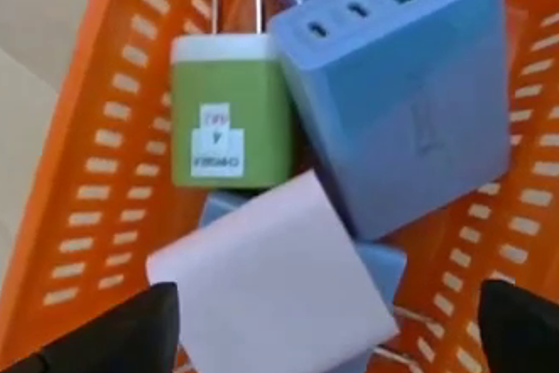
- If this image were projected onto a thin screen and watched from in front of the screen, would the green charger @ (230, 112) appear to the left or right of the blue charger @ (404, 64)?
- left
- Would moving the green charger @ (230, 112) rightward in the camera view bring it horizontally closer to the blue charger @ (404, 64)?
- yes
